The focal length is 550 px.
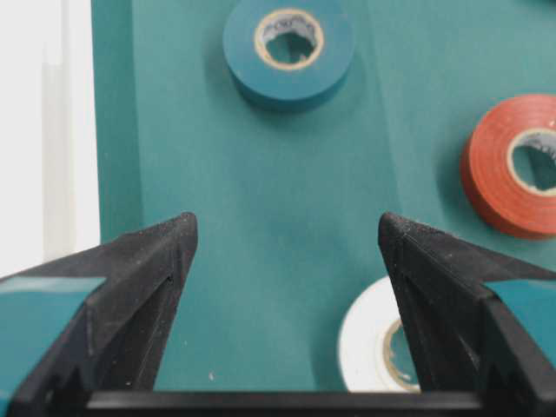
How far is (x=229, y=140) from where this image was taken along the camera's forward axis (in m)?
0.30

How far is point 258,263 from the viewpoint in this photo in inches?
11.11

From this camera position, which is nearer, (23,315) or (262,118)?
(23,315)

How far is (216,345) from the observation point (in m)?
0.27

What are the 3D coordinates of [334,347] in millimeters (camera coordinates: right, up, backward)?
(32, -70, -270)

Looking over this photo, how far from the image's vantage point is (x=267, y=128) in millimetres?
303

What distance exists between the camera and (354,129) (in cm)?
30.2

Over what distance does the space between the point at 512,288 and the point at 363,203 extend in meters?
0.19

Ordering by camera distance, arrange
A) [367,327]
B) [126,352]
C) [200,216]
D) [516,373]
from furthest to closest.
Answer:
[200,216], [367,327], [126,352], [516,373]

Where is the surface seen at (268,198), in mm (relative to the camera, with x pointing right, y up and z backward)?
(-1, 3, -292)

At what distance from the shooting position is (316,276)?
0.919ft

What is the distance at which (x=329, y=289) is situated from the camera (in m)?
0.28

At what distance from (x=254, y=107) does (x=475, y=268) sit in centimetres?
21.5

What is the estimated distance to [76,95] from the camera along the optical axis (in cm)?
26.3

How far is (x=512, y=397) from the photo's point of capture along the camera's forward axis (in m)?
0.08

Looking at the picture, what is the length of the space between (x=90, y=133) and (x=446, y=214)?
0.598 feet

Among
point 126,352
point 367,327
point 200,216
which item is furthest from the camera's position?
point 200,216

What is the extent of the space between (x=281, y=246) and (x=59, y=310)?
0.20 metres

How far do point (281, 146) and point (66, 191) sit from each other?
0.383ft

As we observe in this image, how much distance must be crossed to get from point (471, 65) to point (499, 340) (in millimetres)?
258

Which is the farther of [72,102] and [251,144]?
[251,144]

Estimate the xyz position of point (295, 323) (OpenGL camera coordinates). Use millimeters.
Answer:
(13, -59, -274)
